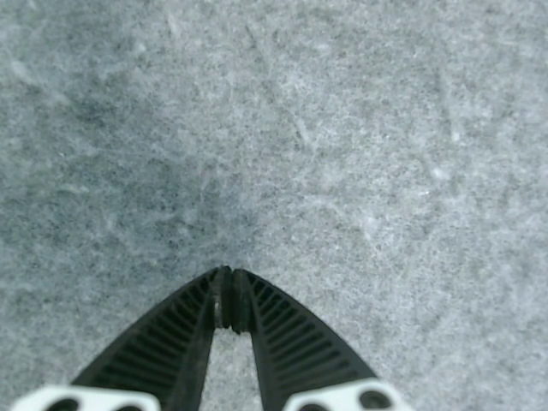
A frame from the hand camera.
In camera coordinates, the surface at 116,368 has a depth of 0.081 m.
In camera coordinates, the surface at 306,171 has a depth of 0.137 m.
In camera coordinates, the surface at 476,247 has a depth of 0.138 m.
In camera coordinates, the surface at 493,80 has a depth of 0.141 m.
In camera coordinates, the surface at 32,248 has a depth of 0.132 m.
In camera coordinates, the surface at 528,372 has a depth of 0.136 m.
